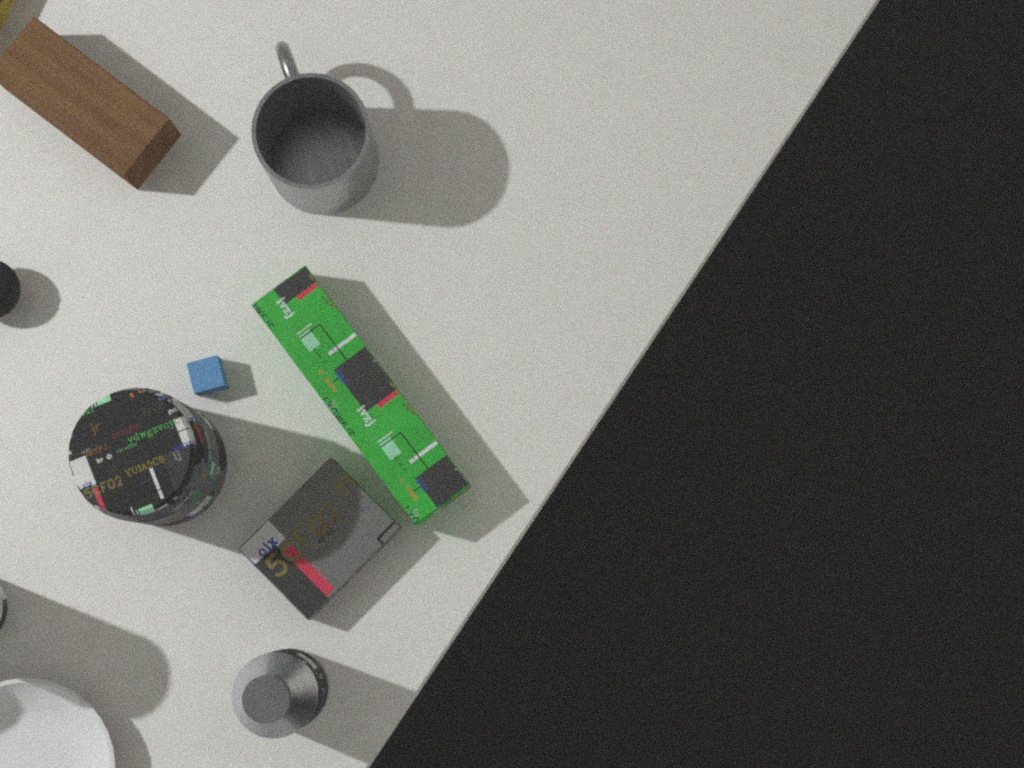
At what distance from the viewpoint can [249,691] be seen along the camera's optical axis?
1.154 meters

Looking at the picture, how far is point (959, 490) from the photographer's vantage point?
2162 mm

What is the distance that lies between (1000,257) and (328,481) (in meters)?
1.180

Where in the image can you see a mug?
(315, 140)

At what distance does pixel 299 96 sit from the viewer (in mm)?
1286

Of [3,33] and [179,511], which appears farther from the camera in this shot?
[3,33]

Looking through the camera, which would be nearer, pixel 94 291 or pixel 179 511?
pixel 179 511

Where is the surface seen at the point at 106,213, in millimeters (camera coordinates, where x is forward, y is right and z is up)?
(1324, -293, 123)

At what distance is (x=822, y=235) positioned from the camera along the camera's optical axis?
2.195 meters

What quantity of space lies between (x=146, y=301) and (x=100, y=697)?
0.282 metres

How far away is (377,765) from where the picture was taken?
2.126 metres

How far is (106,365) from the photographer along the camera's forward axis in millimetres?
1312

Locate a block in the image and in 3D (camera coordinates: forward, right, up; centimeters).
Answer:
(207, 375), at (128.9, -21.4, 0.6)

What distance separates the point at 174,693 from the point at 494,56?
51.0cm

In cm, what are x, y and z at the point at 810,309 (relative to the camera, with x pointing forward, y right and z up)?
(218.5, 35.6, 8.9)

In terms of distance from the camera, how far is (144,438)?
3.868 feet

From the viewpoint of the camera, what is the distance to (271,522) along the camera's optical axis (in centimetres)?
127.3

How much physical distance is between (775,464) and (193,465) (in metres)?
1.109
